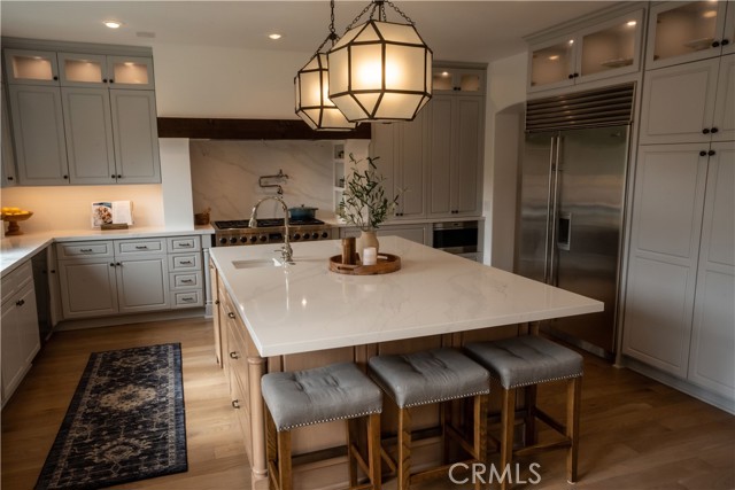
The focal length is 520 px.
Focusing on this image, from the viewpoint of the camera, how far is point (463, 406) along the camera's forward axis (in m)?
2.57

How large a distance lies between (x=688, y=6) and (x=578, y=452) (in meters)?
2.81

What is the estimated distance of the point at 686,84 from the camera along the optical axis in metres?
3.25

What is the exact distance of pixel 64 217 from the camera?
510cm

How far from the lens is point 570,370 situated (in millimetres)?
2299

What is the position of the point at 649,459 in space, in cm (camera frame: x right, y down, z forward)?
(147, 112, 270)

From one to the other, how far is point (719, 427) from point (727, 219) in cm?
121

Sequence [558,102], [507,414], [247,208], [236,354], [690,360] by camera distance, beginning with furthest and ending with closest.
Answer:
[247,208] > [558,102] > [690,360] > [236,354] > [507,414]

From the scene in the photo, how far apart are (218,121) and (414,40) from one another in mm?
3145

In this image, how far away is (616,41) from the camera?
3803mm

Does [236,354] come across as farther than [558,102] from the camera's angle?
No

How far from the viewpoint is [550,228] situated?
438 centimetres

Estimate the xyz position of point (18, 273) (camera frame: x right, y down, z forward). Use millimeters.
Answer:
(-2358, 194, 3496)

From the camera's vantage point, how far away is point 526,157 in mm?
4633

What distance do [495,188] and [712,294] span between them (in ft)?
9.53

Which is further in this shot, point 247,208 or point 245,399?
point 247,208

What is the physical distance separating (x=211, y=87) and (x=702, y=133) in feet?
13.2

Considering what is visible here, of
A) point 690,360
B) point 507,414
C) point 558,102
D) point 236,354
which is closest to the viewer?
point 507,414

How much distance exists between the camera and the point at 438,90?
563 cm

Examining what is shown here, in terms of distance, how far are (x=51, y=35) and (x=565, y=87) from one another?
14.0 feet

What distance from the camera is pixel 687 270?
3322 mm

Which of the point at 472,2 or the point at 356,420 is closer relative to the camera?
the point at 356,420

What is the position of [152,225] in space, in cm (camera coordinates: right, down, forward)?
(-222, -20, 532)
